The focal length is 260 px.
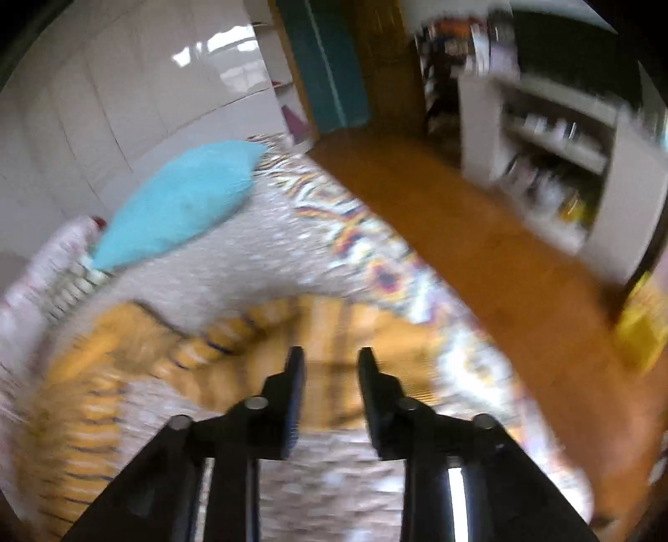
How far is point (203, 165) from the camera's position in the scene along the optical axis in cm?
34.2

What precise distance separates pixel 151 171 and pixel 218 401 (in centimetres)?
205.9

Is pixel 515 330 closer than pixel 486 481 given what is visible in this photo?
No

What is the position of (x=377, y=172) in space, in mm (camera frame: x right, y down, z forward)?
(326, -786, 1608)

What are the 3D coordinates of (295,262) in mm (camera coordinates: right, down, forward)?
(-40, -30, 301)

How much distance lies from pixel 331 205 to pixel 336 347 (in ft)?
0.817

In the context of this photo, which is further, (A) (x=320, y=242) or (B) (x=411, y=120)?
(B) (x=411, y=120)

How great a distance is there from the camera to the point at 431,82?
1342mm

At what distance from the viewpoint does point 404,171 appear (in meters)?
1.545

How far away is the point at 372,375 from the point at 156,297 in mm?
402

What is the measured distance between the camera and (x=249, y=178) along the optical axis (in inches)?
12.60

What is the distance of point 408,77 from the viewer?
63.73 inches

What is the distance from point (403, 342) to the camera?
8.03 inches

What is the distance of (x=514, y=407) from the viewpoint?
146 millimetres

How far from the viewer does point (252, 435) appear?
65 millimetres

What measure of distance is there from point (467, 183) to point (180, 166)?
151.2cm

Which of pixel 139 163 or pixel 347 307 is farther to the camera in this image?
pixel 139 163
